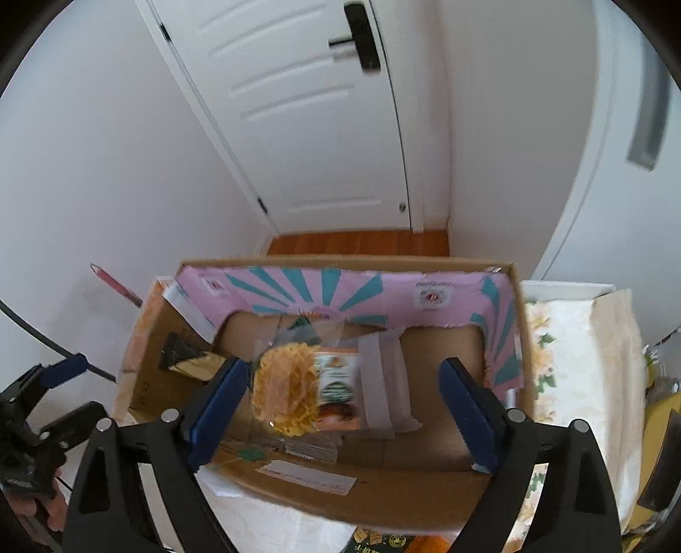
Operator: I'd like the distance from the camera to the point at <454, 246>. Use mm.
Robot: Around 986 mm
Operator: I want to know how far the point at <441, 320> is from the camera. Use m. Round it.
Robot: Around 0.22 m
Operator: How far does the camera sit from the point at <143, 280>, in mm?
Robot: Around 726 mm
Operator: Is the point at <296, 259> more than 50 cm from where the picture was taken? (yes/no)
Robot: No
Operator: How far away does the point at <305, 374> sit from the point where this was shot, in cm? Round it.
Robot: Around 21 cm
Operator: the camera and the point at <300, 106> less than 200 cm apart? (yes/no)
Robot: Yes
